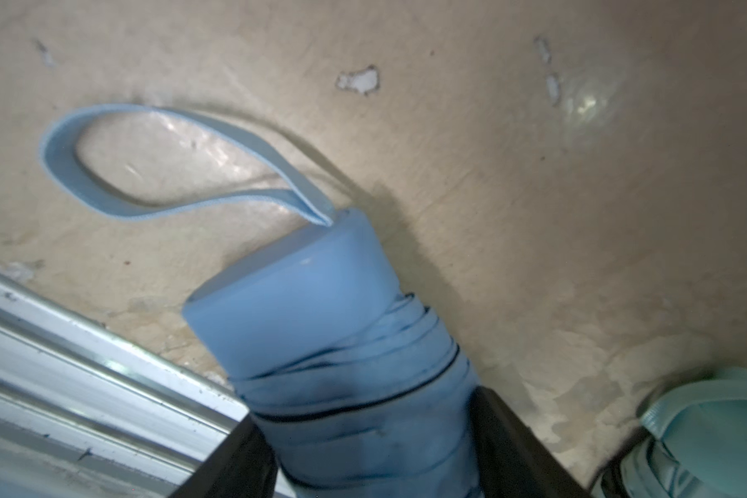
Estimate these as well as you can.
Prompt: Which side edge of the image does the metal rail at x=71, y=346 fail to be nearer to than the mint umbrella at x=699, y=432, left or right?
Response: right

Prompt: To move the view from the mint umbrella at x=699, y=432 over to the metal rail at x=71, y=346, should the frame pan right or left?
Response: left

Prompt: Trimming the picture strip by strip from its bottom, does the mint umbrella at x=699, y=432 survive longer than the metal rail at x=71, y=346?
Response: no

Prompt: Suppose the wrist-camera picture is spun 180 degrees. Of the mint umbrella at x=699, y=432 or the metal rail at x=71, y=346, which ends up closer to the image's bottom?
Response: the metal rail

